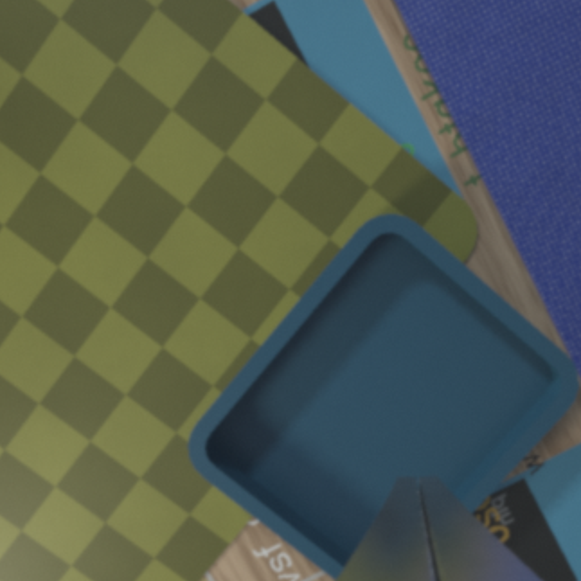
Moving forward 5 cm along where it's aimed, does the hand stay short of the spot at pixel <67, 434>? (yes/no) Yes.
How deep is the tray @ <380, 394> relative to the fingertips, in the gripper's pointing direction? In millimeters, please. 116
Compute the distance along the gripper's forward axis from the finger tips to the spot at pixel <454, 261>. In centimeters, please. 10.2
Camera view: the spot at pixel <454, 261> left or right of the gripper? right
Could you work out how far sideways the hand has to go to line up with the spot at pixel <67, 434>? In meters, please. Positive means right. -0.151
